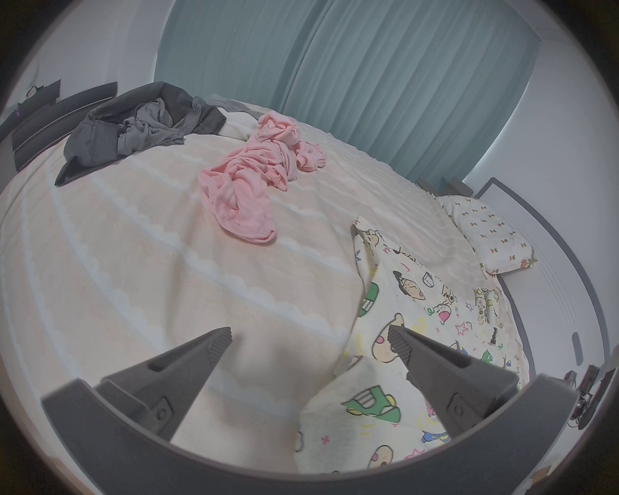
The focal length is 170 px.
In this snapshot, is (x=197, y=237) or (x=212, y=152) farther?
(x=212, y=152)

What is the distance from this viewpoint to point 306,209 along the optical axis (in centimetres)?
26.0

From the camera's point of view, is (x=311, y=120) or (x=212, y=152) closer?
(x=212, y=152)

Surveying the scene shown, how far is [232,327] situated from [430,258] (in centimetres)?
40.2

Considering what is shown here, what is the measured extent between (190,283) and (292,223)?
0.146 meters

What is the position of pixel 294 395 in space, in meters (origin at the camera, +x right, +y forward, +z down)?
(-0.011, 0.102, 0.114)

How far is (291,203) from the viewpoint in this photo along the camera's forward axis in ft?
0.853

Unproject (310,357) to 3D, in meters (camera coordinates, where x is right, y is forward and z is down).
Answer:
(0.002, 0.126, 0.094)

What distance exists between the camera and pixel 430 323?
19.0cm

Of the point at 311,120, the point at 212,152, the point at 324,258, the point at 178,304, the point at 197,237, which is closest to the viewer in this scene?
the point at 178,304

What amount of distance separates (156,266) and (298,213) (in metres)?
0.191

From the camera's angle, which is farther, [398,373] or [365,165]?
[365,165]

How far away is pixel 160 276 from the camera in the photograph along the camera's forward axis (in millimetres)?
117

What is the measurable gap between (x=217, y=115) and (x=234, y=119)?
2.01 inches

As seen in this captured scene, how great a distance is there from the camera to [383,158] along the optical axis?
3.970 ft

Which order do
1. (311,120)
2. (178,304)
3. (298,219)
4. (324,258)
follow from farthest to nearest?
(311,120) → (298,219) → (324,258) → (178,304)

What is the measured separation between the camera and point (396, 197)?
0.551 meters

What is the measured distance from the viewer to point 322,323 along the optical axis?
14.9 centimetres

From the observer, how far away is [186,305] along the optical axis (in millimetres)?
115

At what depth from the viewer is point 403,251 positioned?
0.270m

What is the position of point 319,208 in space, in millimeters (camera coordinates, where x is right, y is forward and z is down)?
(18, 272, -65)

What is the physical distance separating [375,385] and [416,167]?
5.438 feet

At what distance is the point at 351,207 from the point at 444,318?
0.267 meters
